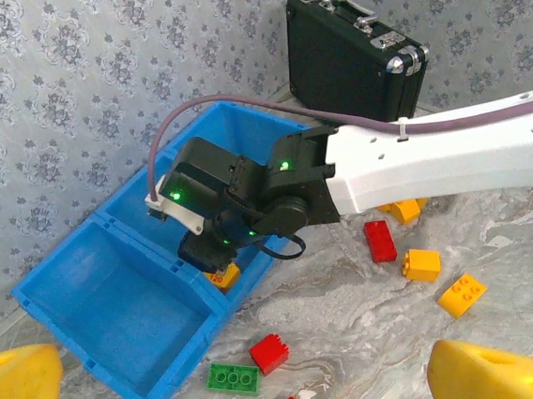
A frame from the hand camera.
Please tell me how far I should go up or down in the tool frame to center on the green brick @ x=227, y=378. down: 30.5 centimeters
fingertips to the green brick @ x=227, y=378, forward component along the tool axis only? 26.8 centimeters
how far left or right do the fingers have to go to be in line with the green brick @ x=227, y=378 left: 1.7 centimeters
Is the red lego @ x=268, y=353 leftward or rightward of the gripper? right
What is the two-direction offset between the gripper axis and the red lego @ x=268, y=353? right: 3.5 centimeters and down: 27.4 centimeters
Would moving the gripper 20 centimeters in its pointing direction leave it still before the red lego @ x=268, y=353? yes
